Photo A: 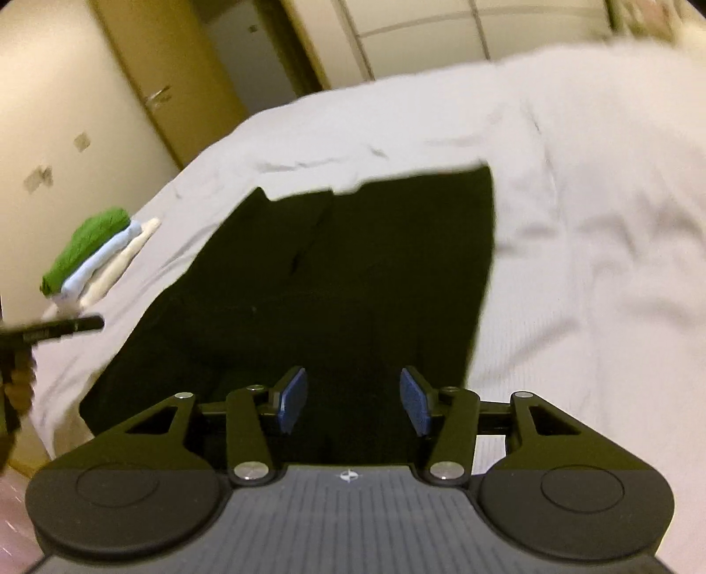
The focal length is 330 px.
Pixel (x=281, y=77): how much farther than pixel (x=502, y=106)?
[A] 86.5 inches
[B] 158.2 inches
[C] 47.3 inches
[A] 86.5 inches
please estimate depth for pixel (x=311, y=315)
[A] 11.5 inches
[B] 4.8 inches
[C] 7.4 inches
[A] 11.5 inches
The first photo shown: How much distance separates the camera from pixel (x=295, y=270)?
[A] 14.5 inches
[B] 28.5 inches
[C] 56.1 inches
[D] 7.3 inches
[A] 14.5 inches
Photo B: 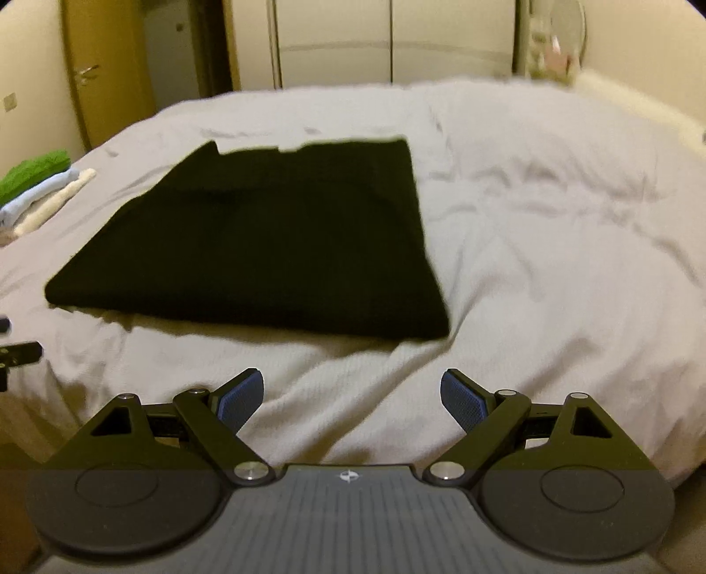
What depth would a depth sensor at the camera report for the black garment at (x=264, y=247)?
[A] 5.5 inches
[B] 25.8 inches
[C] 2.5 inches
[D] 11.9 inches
[D] 11.9 inches
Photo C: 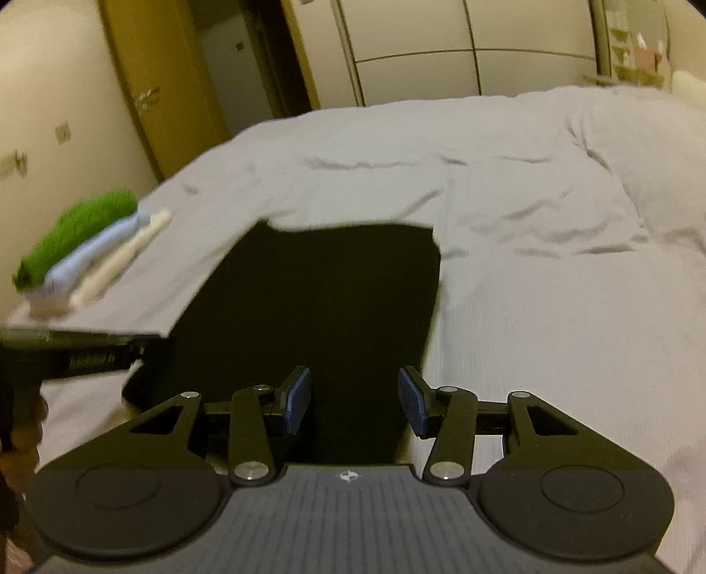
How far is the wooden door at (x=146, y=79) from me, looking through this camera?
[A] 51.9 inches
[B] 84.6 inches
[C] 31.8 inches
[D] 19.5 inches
[A] 51.9 inches
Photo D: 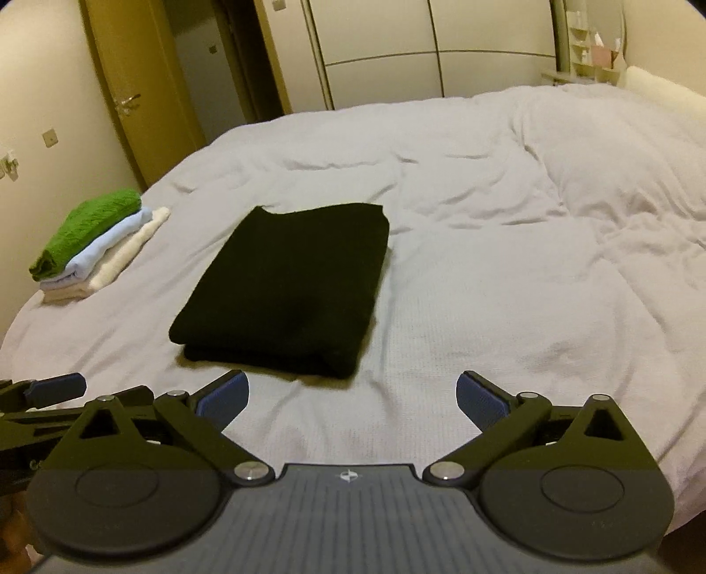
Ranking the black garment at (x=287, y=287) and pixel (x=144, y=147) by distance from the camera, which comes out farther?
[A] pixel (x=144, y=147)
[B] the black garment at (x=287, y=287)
[A] pixel (x=144, y=147)
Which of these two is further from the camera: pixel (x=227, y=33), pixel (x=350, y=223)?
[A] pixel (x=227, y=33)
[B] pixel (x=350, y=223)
[A] pixel (x=227, y=33)
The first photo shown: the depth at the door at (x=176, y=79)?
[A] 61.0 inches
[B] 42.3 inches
[A] 61.0 inches
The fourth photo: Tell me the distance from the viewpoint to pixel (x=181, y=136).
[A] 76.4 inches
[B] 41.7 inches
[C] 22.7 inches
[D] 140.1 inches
[A] 76.4 inches
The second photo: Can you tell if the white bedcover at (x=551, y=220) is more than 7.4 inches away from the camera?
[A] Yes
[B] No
[A] Yes
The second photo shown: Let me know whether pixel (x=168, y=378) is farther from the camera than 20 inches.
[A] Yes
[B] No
[B] No
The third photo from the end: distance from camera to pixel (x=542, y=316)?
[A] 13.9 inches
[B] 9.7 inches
[B] 9.7 inches
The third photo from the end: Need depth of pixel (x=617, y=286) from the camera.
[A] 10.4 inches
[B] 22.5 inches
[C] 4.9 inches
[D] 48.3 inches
[A] 10.4 inches
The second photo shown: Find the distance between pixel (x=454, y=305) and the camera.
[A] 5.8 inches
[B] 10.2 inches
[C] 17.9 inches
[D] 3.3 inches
[B] 10.2 inches
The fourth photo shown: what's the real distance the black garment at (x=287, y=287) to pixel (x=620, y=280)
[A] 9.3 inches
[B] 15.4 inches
[B] 15.4 inches
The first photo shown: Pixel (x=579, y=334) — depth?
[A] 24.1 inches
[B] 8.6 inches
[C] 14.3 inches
[B] 8.6 inches
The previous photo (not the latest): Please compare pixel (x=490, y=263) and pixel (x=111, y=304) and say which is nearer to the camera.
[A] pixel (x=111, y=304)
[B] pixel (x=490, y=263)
[B] pixel (x=490, y=263)
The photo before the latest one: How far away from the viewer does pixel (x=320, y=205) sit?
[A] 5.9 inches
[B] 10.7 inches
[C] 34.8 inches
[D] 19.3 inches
[D] 19.3 inches
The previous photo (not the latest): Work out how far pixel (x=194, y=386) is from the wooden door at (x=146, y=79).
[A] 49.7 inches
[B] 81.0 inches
[B] 81.0 inches
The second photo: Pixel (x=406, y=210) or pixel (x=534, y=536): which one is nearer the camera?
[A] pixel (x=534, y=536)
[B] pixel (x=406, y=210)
[A] pixel (x=534, y=536)
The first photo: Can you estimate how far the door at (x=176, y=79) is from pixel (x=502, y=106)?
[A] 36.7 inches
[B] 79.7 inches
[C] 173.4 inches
[B] 79.7 inches
